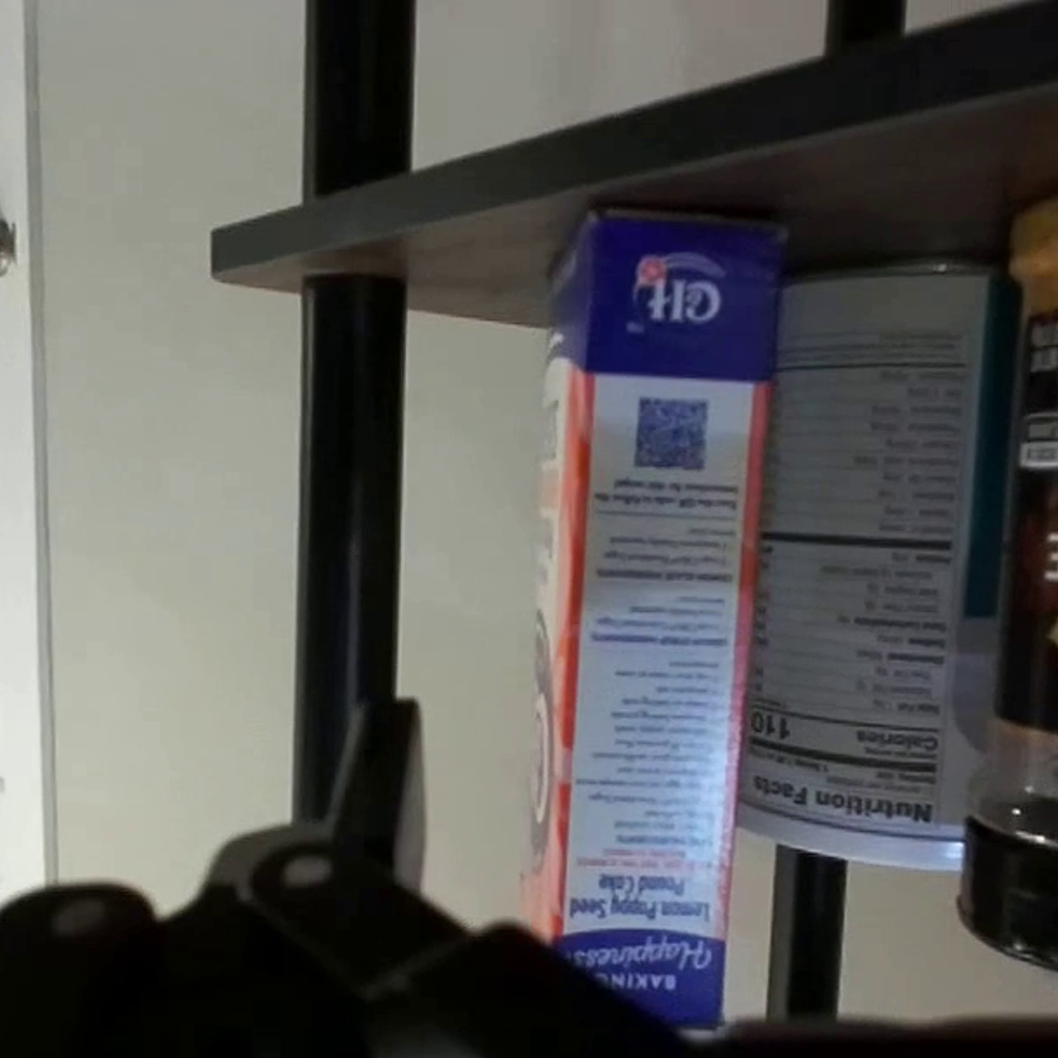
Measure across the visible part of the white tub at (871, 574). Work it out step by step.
Actual size: about 13.4 cm
Edge pixels: (856, 859), (902, 266)
Size in the image = sqrt((902 - 856)^2 + (859 - 266)^2) = 595 px
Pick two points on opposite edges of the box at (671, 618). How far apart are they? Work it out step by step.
Actual size: about 4.3 cm
Edge pixels: (544, 608), (748, 624)
Size in the image = sqrt((748 - 544)^2 + (624 - 608)^2) = 205 px
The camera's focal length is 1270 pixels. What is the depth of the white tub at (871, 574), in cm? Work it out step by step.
Depth = focal length * actual size / size in the image = 1270 * 13.4 / 595 = 28.6 cm
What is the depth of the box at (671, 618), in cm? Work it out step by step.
Depth = focal length * actual size / size in the image = 1270 * 4.3 / 205 = 26.6 cm
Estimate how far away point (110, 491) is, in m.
1.395
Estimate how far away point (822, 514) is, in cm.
29.3
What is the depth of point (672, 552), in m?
0.258
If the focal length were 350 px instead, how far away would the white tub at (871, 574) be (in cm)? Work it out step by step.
Depth = focal length * actual size / size in the image = 350 * 13.4 / 595 = 7.9 cm
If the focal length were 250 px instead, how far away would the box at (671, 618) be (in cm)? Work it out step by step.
Depth = focal length * actual size / size in the image = 250 * 4.3 / 205 = 5.2 cm
